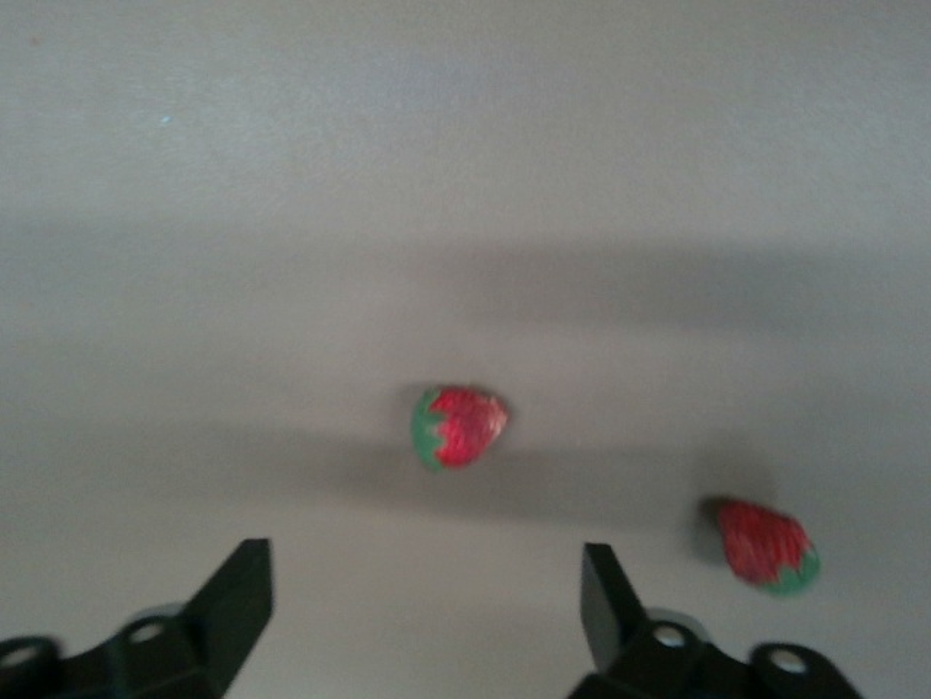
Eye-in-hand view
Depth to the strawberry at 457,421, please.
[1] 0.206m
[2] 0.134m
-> 1
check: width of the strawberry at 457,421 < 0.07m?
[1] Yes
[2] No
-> 1
